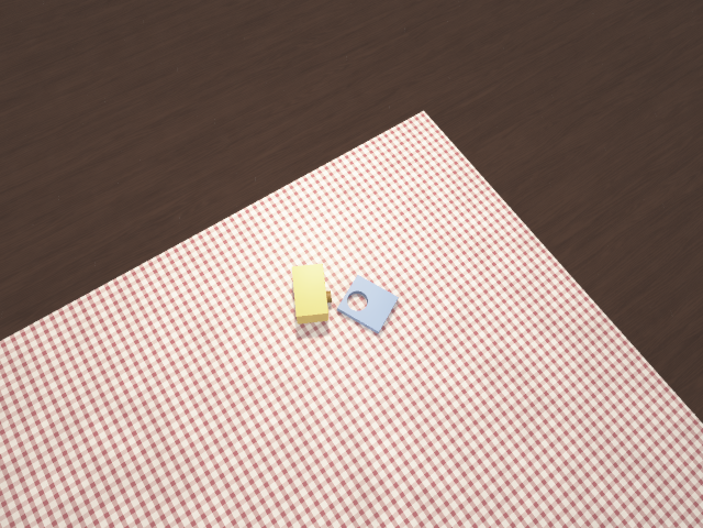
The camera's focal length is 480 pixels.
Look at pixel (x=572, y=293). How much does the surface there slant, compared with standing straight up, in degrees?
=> 90 deg.
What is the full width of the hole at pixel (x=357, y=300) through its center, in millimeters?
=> 39mm.
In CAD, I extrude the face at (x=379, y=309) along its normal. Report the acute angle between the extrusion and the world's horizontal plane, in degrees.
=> 90 deg.
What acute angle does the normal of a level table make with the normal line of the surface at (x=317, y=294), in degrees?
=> 0 deg.
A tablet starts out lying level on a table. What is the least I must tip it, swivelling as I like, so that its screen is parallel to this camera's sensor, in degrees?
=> 23 deg.
